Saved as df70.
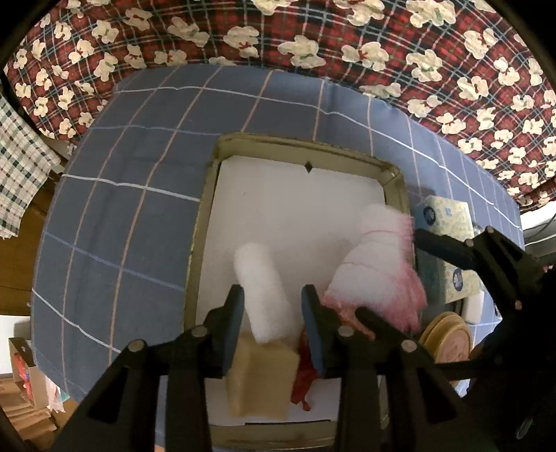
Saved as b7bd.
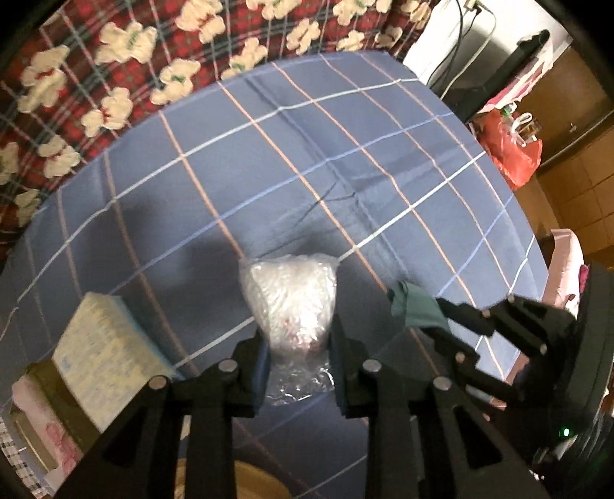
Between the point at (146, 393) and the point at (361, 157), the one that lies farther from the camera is the point at (361, 157).
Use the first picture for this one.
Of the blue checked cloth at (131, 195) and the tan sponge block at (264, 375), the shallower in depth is the tan sponge block.
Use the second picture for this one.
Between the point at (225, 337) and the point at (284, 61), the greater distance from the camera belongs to the point at (284, 61).
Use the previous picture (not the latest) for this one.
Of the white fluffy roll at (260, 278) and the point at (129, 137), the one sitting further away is the point at (129, 137).
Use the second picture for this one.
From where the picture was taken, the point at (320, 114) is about 251 mm away.
